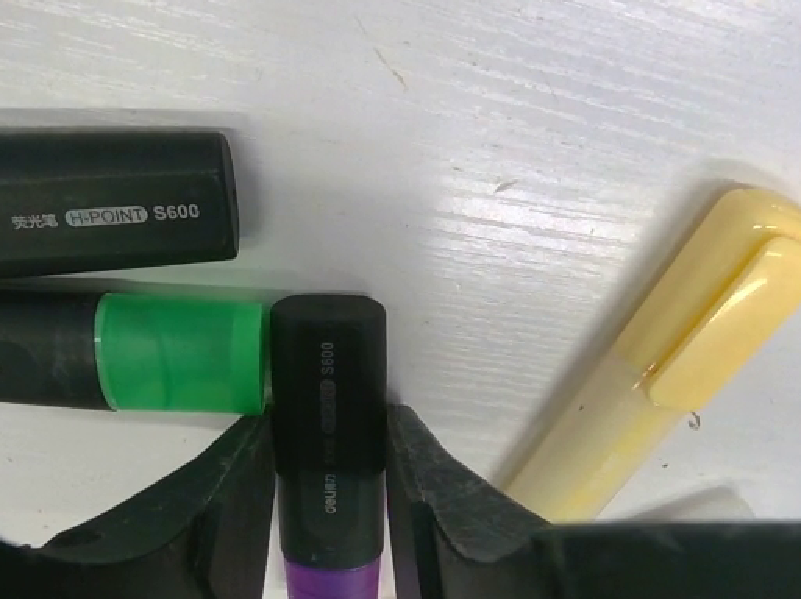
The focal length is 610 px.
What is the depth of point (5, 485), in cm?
15.9
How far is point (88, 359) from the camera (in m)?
0.119
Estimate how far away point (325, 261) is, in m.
0.125
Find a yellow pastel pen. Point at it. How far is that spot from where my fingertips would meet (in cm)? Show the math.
Where the fingertips would meet: at (330, 415), depth ~ 14.9 cm
Yellow pastel pen: at (753, 261), depth ~ 11.3 cm
Forward = object depth - fingertip depth = 11.3 - 14.9 = -3.6 cm
Right of the fingertips ~ 8.0 cm
Down from the fingertips ~ -3.3 cm
Straight-line distance = sqrt(forward**2 + right**2 + down**2) = sqrt((-3.6)**2 + 8.0**2 + (-3.3)**2) = 9.4 cm
